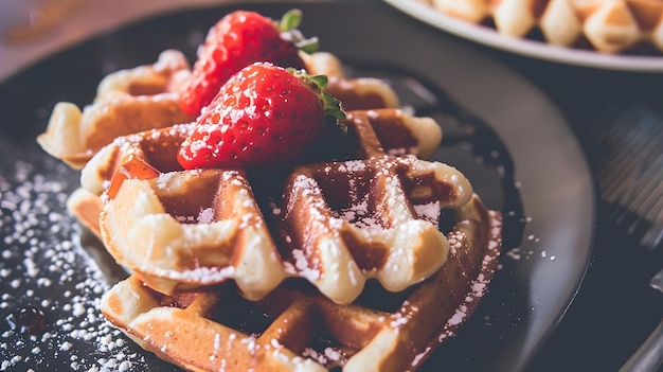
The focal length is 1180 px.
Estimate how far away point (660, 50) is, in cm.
40.6
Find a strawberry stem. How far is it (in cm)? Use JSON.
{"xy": [294, 33], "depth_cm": 34.9}
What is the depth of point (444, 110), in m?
0.405
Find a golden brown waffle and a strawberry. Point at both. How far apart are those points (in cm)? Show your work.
Golden brown waffle: pixel (236, 214), depth ≈ 29.5 cm
Strawberry: pixel (261, 120), depth ≈ 30.1 cm
Offset in the image plane ≈ 2.5 cm
Depth offset = 30.1 - 29.5 = 0.6 cm
Total distance = √(offset in the image plane² + depth offset²) = √(2.5² + 0.6²) = 2.6 cm
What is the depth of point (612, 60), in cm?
40.1
